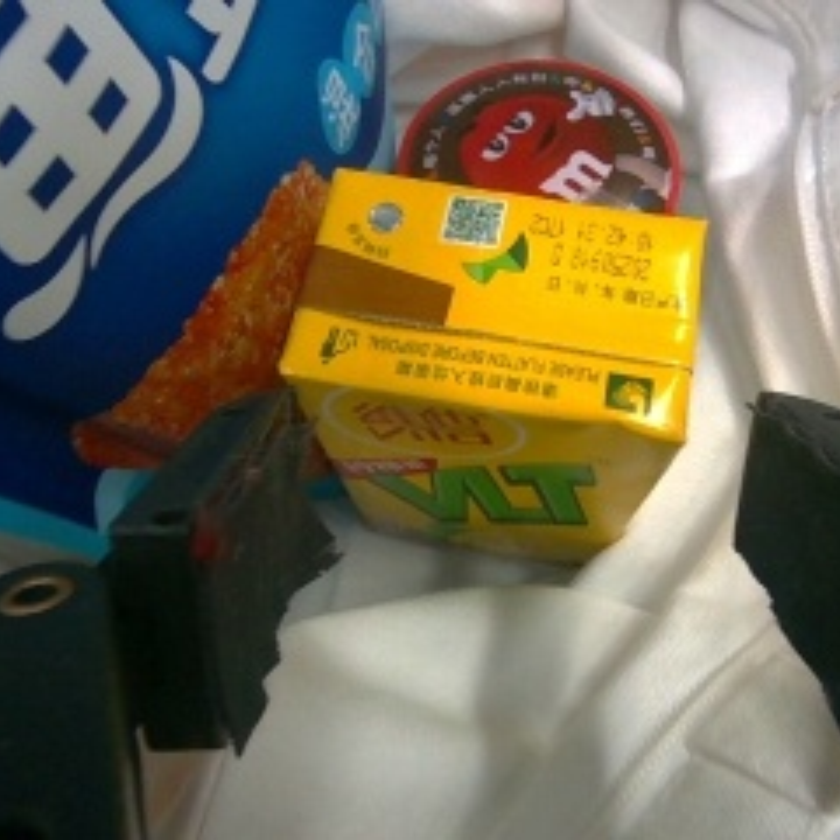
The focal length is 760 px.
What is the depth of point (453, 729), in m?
0.137
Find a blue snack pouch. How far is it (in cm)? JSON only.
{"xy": [5, 162], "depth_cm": 8.5}
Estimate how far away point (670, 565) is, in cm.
17.2
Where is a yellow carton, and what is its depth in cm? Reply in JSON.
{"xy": [488, 358], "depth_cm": 11.5}
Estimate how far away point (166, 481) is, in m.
0.078
